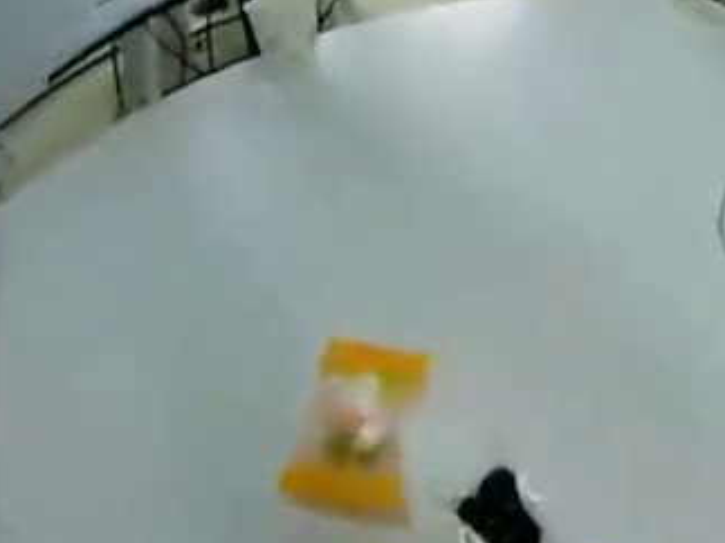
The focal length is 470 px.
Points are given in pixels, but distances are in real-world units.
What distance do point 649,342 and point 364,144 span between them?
9.23 inches

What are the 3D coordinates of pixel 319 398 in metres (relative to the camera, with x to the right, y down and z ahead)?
(-0.020, 0.055, 0.205)

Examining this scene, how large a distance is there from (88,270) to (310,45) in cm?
29.2

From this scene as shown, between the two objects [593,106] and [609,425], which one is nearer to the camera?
[609,425]

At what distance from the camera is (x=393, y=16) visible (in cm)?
53.8

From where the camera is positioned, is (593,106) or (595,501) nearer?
(595,501)

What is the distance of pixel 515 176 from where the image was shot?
11.45 inches

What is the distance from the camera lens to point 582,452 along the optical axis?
0.169 m

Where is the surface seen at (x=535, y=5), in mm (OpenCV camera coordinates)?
(203, -365, 536)

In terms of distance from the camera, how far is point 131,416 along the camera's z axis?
0.225 m

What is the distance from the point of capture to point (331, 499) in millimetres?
171

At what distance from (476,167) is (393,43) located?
25.1 cm

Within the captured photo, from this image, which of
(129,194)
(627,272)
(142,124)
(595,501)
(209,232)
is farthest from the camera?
(142,124)

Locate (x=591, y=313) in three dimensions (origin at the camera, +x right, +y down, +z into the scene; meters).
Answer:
(0.112, 0.019, 0.213)

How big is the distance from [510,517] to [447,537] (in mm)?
26

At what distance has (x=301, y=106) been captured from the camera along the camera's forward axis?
40.0 cm

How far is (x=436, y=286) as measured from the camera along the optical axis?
0.242 meters

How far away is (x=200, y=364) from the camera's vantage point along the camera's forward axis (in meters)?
0.238

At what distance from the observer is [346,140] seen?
1.143 feet

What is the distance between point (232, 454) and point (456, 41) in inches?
17.39

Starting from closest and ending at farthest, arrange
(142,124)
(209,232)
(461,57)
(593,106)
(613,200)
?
(613,200)
(209,232)
(593,106)
(461,57)
(142,124)

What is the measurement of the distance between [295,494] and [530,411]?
10.7cm

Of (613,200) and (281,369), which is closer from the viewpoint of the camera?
(281,369)
